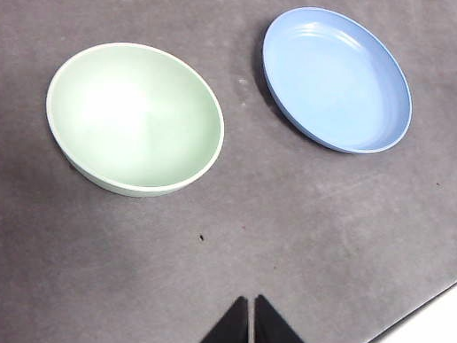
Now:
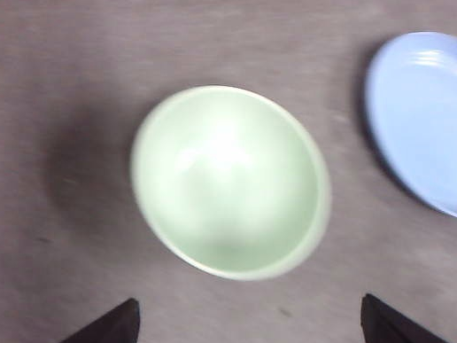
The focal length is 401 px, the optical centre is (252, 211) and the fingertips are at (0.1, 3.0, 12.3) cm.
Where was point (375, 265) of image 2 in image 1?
[281, 197]
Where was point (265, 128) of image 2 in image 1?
[168, 79]
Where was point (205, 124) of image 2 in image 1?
[112, 78]
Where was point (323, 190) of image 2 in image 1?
[223, 126]
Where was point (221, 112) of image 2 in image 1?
[126, 66]
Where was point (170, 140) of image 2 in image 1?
[81, 90]
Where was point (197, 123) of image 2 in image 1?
[105, 76]
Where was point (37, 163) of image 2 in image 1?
out of view
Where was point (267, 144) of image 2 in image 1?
[173, 94]
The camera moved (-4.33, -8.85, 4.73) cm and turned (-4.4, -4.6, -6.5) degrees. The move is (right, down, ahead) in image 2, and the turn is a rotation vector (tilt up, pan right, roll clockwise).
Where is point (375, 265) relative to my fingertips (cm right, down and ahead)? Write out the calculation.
In image 1: (281, 197)
Lens distortion: small
Without the rotation = (281, 197) rotated by (4.4, 4.6, 6.5) degrees = (317, 171)
Parallax in y = 171 - 265 = -94 px
Pixels from centre = 171 - 211 = -40 px
Depth = (focal length * move down - pixels from centre * move ahead) / parallax = (401 * (-8.85) - (-40) * 4.73) / (-94) = (-3548.85 - (-189.2)) / (-94) = -3359.65 / (-94) = 35.7 cm
Right of the camera = (x - centre x) * depth / focal length = (375 - 252) * 35.7 / 401 = 11.0 cm
Down from the camera = (y - centre y) * depth / focal length = (265 - 211) * 35.7 / 401 = 4.8 cm
Offset = (right, down, depth) - fingertips = (11.0, 4.8, 35.7) - (0.1, 3.0, 12.3) = (10.9, 1.8, 23.4) cm
Would closing now pinch that exact spot? no
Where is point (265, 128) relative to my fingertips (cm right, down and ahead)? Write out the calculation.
In image 1: (168, 79)
Lens distortion: small
Without the rotation = (168, 79) rotated by (4.4, 4.6, 6.5) degrees = (217, 39)
Parallax in y = 39 - 128 = -89 px
Pixels from centre = 39 - 211 = -172 px
Depth = (focal length * move down - pixels from centre * move ahead) / parallax = (401 * (-8.85) - (-172) * 4.73) / (-89) = (-3548.85 - (-813.56)) / (-89) = -2735.29 / (-89) = 30.7 cm
Right of the camera = (x - centre x) * depth / focal length = (265 - 252) * 30.7 / 401 = 1.0 cm
Down from the camera = (y - centre y) * depth / focal length = (128 - 211) * 30.7 / 401 = -6.4 cm
Offset = (right, down, depth) - fingertips = (1.0, -6.4, 30.7) - (0.1, 3.0, 12.3) = (0.9, -9.4, 18.4) cm
Would closing now pinch that exact spot? no
